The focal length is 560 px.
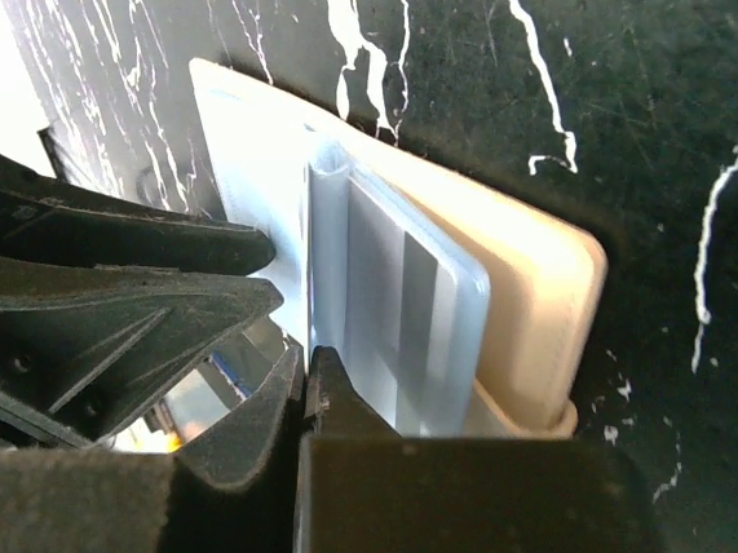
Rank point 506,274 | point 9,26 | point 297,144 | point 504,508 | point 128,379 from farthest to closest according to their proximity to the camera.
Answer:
point 9,26, point 128,379, point 297,144, point 506,274, point 504,508

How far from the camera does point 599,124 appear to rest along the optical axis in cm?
9.1

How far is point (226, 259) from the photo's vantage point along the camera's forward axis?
203 mm

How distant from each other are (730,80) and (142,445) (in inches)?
45.51

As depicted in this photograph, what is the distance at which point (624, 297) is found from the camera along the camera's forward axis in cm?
10.1

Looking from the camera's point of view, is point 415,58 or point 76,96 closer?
point 415,58

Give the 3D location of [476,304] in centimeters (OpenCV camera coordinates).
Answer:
(2.3, 0.6, 12.1)

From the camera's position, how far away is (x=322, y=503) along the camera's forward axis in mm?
31

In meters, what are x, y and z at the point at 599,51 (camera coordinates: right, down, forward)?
(0.034, -0.034, 0.087)

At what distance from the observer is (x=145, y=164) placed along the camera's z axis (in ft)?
1.084

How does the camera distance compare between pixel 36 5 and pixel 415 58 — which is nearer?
pixel 415 58

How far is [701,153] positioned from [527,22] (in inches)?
1.35

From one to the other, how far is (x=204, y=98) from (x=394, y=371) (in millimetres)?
123

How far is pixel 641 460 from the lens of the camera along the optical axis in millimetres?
113

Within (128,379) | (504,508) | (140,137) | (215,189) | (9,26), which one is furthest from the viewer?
(9,26)

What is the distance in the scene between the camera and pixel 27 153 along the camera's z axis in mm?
626

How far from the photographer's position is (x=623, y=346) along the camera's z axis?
0.105 meters

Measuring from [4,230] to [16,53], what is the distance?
526mm

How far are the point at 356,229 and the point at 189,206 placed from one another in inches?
6.75

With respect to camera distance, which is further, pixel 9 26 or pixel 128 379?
pixel 9 26

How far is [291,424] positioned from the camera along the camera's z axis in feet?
0.298

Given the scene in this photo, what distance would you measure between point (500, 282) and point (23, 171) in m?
0.156

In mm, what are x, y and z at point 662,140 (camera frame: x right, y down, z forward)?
(43, -20, 84)
